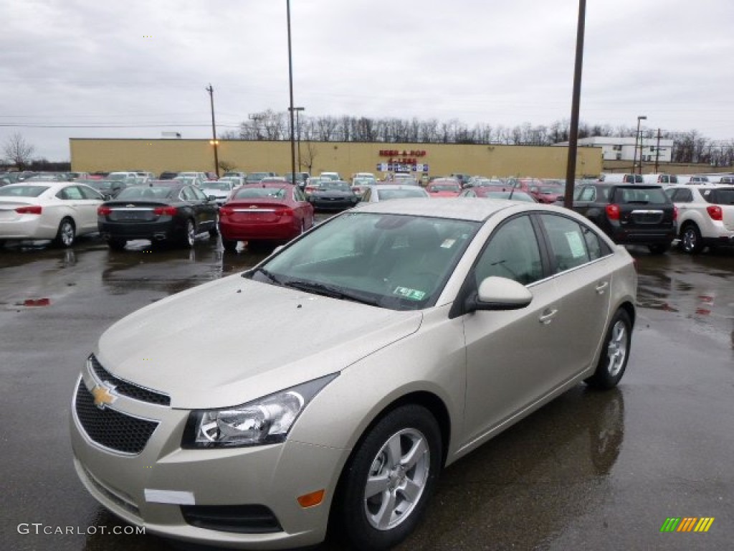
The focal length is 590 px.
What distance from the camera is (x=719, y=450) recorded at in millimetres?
3871

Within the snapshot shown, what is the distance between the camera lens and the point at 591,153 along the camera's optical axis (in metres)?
79.3

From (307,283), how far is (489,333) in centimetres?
115

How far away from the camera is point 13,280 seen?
958 cm

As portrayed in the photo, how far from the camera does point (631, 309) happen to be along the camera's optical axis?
16.5 ft

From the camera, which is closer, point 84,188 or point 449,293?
point 449,293

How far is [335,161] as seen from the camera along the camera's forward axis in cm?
7350

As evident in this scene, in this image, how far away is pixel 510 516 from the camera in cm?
308

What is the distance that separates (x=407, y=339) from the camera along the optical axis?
281cm

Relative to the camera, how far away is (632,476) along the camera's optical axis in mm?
3527

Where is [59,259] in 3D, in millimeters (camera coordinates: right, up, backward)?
(-6137, 322, -11828)

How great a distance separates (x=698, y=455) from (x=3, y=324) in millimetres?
6941

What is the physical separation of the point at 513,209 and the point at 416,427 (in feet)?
6.04

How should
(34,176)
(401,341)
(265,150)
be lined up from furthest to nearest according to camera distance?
(265,150), (34,176), (401,341)

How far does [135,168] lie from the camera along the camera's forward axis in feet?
232

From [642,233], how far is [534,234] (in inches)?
416

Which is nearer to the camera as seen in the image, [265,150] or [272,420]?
[272,420]

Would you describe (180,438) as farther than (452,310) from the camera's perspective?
No

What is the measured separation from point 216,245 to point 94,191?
327 centimetres

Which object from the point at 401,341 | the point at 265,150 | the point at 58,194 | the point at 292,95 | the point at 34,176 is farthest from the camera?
the point at 265,150

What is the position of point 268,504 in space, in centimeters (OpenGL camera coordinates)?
(-39, -90, -233)

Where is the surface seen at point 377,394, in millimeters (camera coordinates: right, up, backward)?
(45, -510, -2545)

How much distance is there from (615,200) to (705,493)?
1123 centimetres
